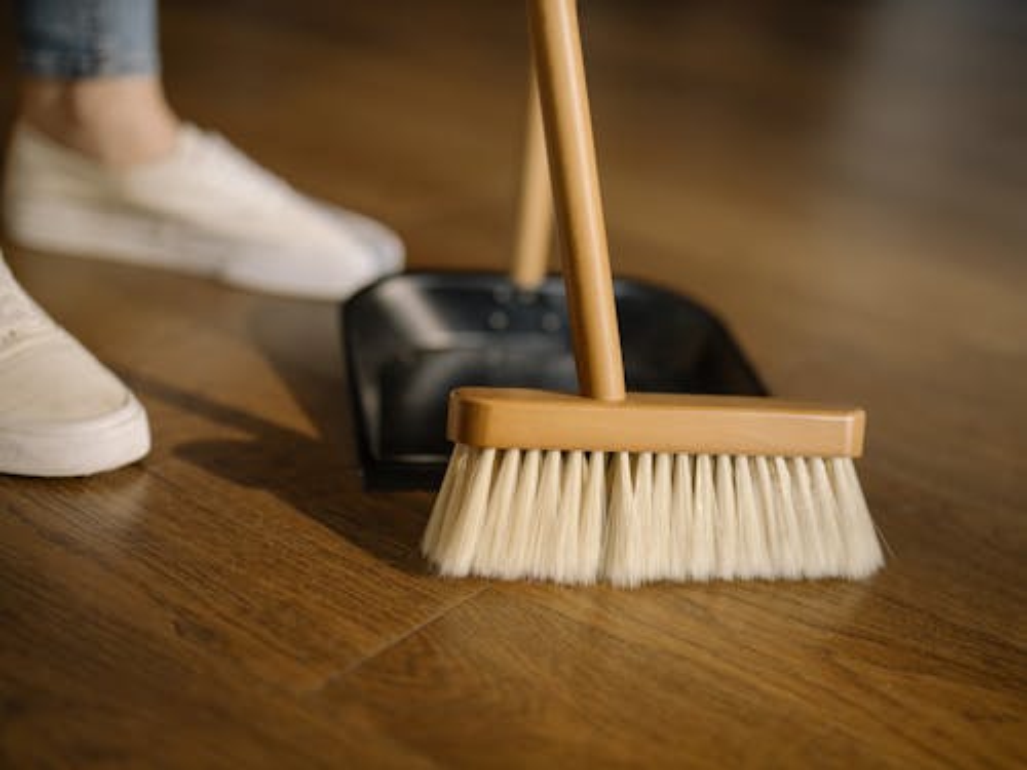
Order the point at column 483, row 366 and the white bristle at column 648, row 516 by distance to the camera: which is closest?
A. the point at column 483, row 366 B. the white bristle at column 648, row 516
Answer: B
Need the closer of the dustpan at column 506, row 341 and the point at column 650, row 426 to the camera.
A. the dustpan at column 506, row 341 B. the point at column 650, row 426
Answer: B
Can you tell how far the wooden broom head is from the camera?
A. 1.24 m B. 2.40 m
Answer: A
Please determine how far apart the wooden broom head at column 654, row 421 and the dustpan at column 506, row 341 are.
A. 0.39 m B. 0.27 m
Answer: A
Please estimate how far the white bristle at column 648, row 516 lies from the point at column 483, row 366.
A. 0.36 m B. 0.23 m C. 0.14 m D. 0.57 m
Answer: A
Camera-to-point at column 687, row 602 range?
A. 2.59 m B. 5.26 m C. 1.28 m
Answer: C
